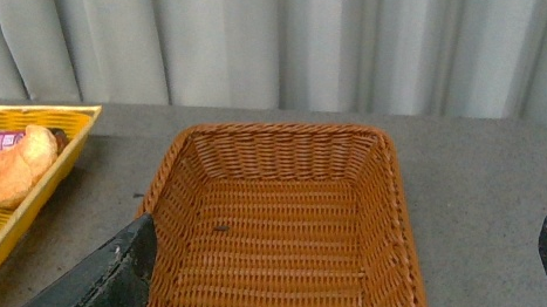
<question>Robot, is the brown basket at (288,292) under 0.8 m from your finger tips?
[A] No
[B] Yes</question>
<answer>B</answer>
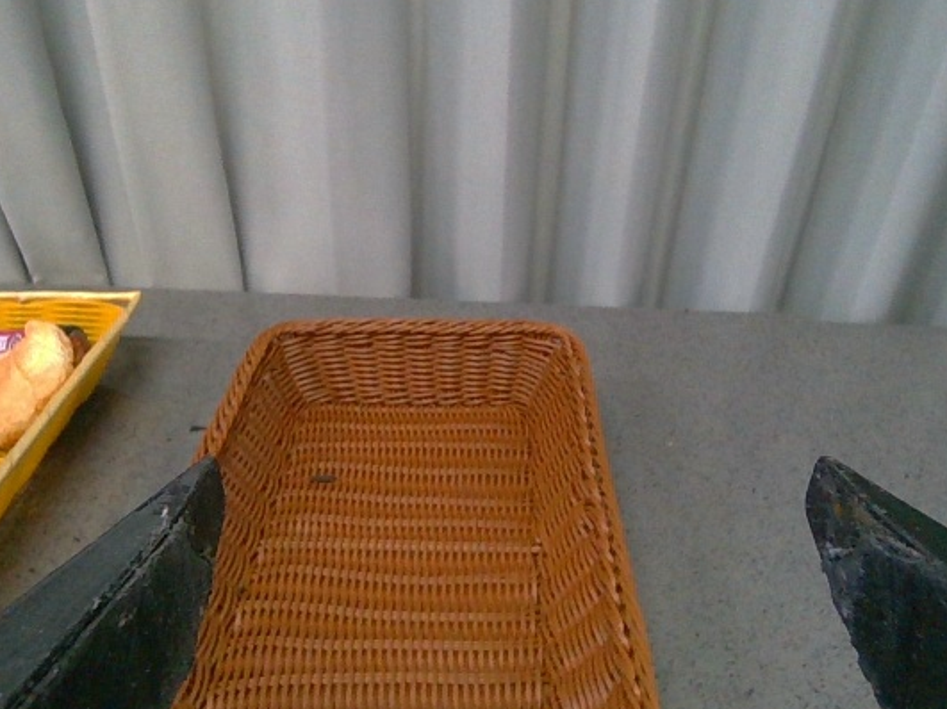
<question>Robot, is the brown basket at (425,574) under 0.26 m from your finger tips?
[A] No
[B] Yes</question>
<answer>A</answer>
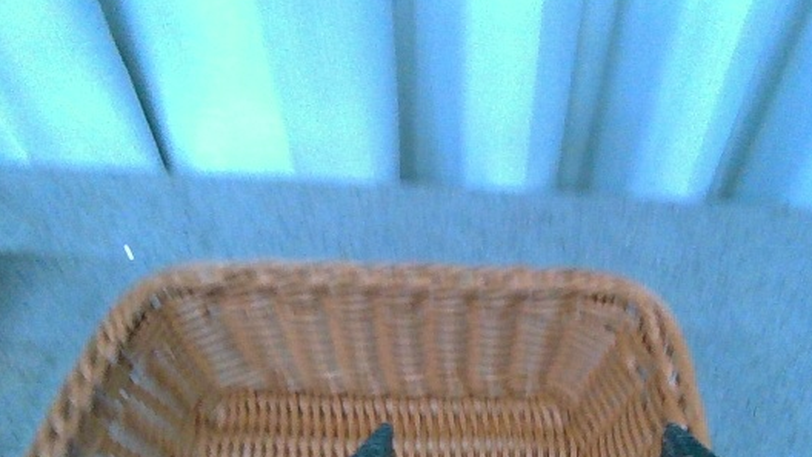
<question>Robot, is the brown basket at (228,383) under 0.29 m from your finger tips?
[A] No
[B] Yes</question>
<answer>B</answer>
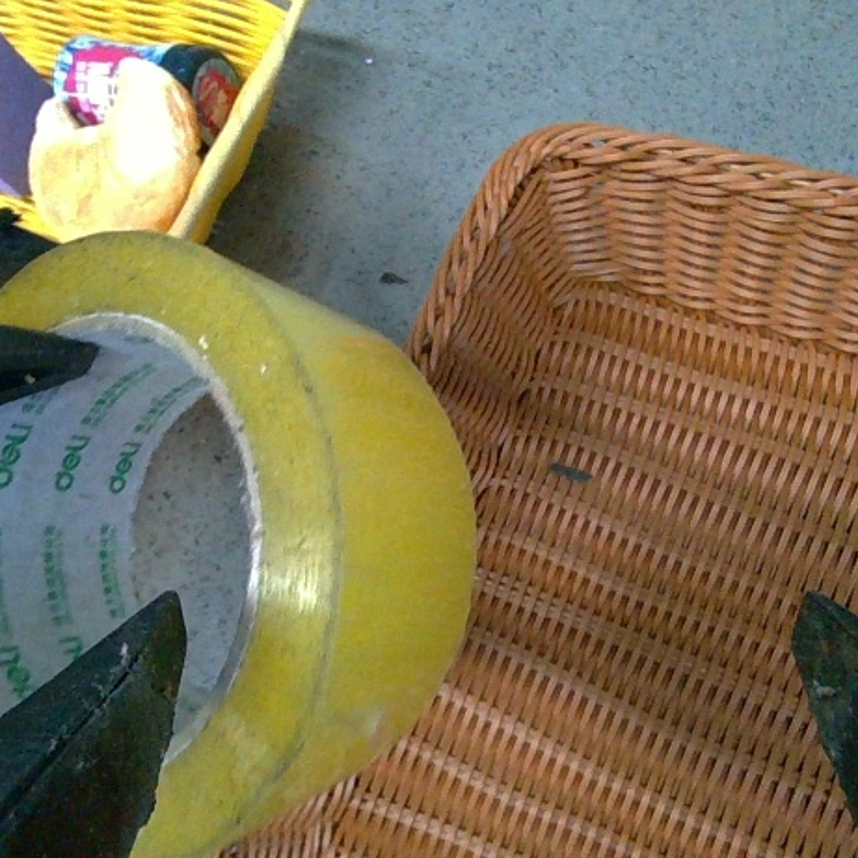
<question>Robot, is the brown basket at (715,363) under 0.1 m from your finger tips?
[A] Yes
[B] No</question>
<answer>B</answer>
